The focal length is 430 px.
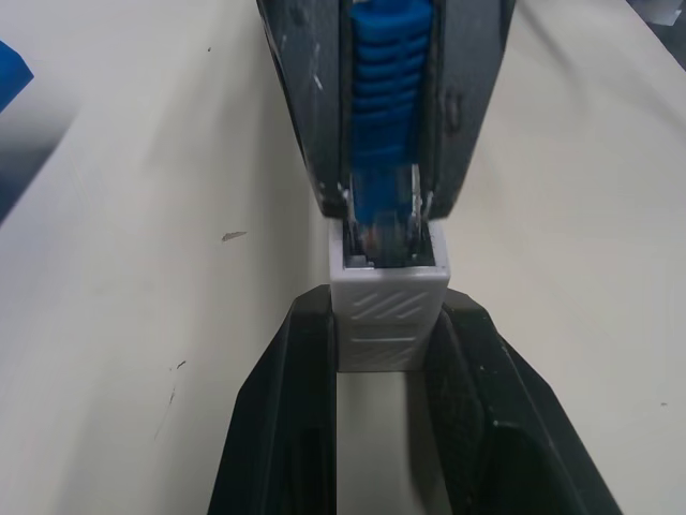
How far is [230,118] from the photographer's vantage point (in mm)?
159

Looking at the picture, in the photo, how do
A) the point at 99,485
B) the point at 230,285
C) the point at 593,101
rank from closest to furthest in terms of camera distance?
the point at 99,485
the point at 230,285
the point at 593,101

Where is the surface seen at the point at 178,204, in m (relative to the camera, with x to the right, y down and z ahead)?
(-0.051, -0.017, 0.130)

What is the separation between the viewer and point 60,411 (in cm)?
9.1

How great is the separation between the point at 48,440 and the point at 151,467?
0.024 m

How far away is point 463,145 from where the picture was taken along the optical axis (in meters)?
0.061

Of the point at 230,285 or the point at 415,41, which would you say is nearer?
the point at 415,41

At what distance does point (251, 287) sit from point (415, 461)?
0.057 m

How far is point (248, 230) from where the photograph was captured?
122mm

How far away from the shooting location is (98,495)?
0.082m

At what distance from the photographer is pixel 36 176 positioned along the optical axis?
13.9 centimetres

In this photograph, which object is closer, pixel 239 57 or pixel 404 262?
pixel 404 262

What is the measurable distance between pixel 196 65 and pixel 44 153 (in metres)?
0.072

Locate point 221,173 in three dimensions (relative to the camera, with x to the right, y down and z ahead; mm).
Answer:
(-40, -28, 139)

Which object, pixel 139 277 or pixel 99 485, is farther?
pixel 139 277

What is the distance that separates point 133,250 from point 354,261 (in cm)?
7.7

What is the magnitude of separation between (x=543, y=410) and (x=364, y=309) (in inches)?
1.25

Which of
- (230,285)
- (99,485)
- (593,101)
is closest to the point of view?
(99,485)

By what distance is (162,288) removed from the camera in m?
0.110

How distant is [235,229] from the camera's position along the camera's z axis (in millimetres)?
123

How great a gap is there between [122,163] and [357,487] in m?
0.125

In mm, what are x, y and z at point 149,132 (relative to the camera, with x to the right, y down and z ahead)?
(-71, -46, 153)

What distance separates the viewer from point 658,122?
0.516 feet
